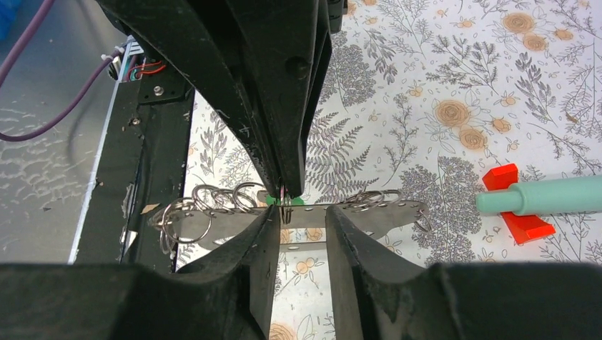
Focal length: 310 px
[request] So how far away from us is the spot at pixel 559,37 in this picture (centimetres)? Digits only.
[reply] 40.1
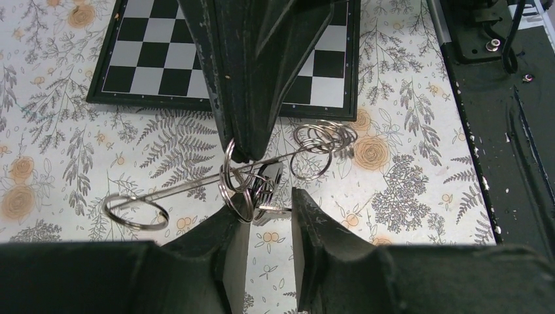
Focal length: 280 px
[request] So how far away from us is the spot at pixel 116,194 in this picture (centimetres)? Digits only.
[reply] 31.9
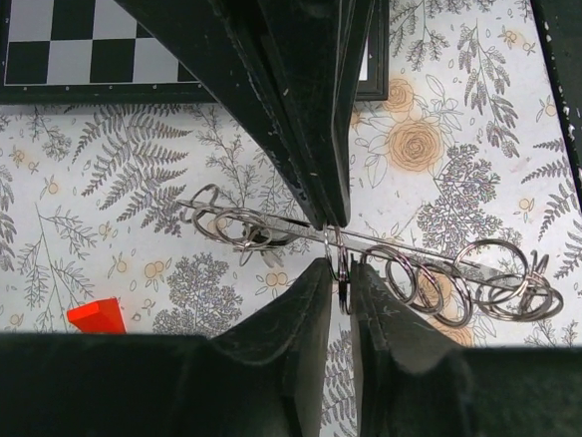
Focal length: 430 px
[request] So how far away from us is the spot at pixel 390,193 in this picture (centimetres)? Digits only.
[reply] 31.3
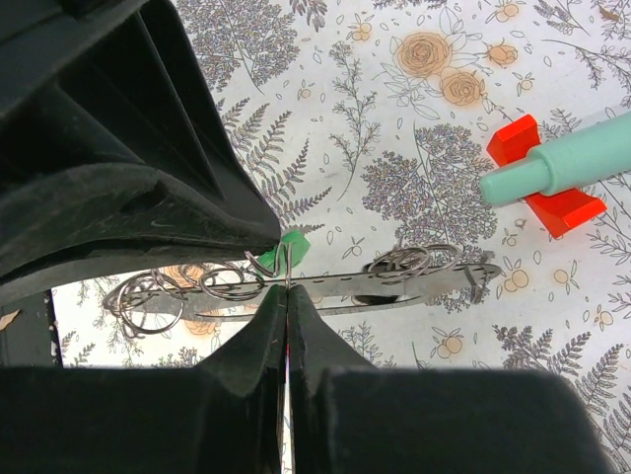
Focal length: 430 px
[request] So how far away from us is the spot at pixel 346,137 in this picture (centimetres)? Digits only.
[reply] 32.0
